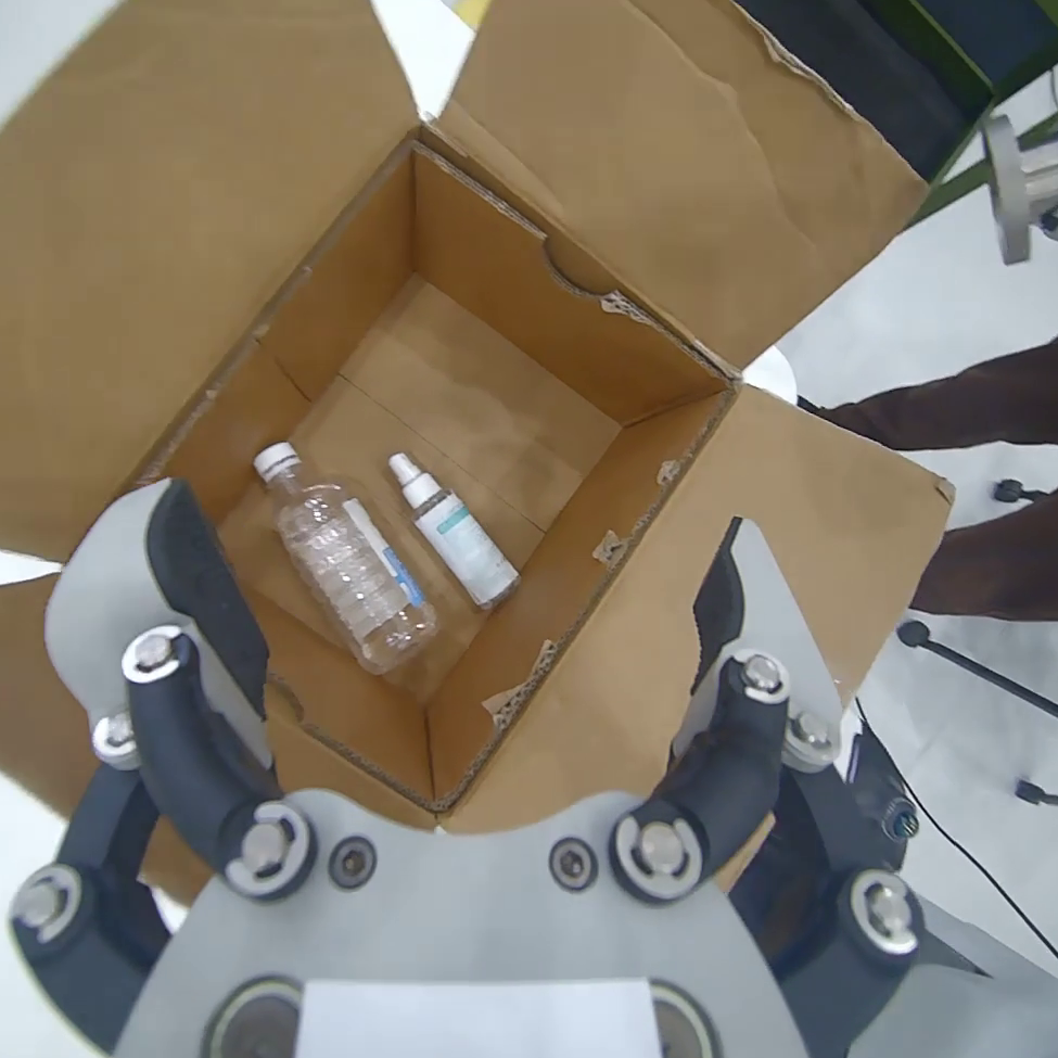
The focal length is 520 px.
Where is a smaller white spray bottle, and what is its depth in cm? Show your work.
Position in the image: (455, 542)
Edges: (393, 456), (502, 596)
Size in pixels = sqrt((502 - 393)^2 + (596 - 456)^2) = 177 px
Actual size ≈ 13.7 cm
Depth = focal length * actual size / size in pixels = 520 * 13.7 / 177 = 40.2 cm
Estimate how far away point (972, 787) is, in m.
1.187
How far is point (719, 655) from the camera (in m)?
0.088
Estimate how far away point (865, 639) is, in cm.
24.3
